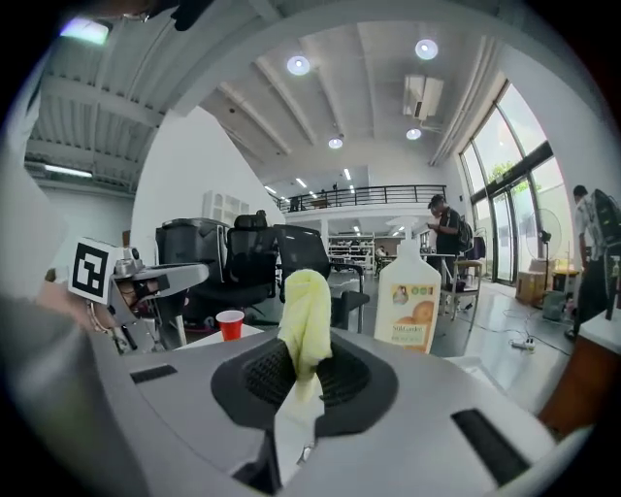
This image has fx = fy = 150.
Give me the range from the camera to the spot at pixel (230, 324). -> Its depth is about 12.7 in.
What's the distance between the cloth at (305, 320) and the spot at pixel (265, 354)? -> I'd say 1.3 in.
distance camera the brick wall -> I can't spot any brick wall.
